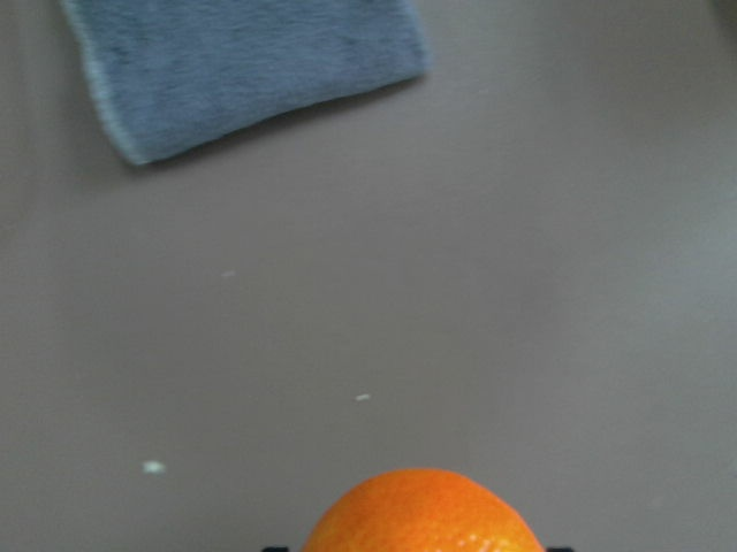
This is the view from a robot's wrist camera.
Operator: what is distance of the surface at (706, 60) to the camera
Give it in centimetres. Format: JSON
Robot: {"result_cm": 20.6}
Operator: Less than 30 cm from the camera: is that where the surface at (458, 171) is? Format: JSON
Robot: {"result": true}
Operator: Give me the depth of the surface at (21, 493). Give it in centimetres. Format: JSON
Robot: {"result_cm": 20.1}
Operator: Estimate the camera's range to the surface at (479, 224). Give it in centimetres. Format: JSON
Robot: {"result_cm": 20.3}
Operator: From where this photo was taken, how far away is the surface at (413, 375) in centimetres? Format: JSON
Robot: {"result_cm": 19.9}
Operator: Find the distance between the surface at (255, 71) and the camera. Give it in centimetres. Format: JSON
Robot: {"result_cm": 19.5}
